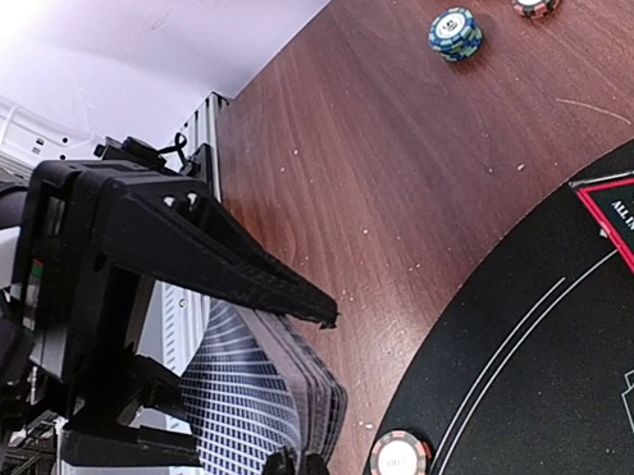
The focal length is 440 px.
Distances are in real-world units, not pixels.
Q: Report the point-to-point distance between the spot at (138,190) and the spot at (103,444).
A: 89 millimetres
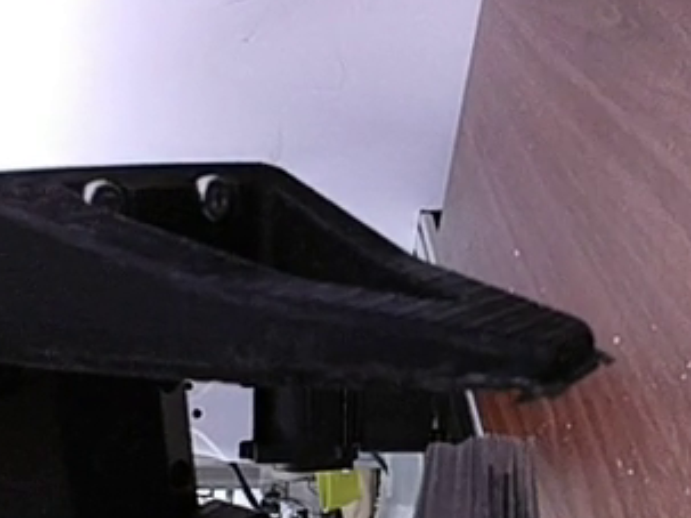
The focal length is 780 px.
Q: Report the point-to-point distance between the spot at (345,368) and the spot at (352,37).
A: 573 millimetres
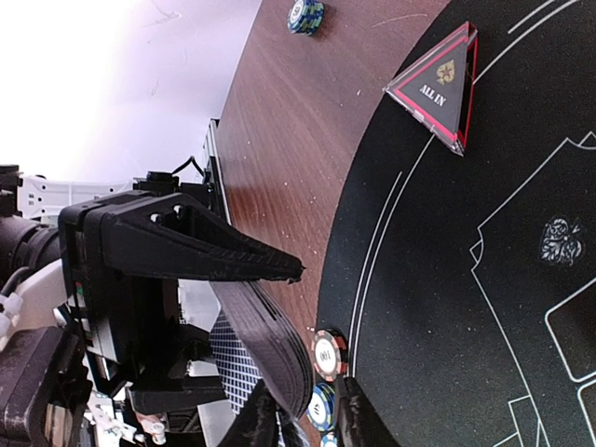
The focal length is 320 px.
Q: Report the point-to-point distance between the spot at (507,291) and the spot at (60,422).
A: 176 millimetres
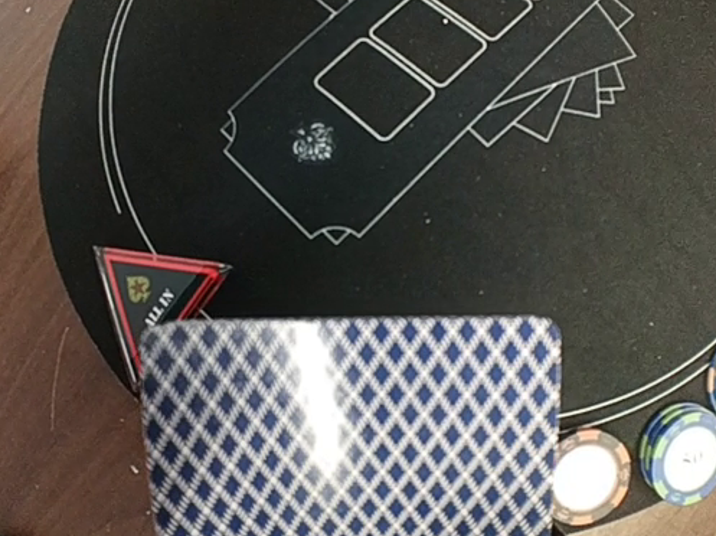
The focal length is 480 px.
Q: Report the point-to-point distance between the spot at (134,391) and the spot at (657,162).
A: 253 millimetres
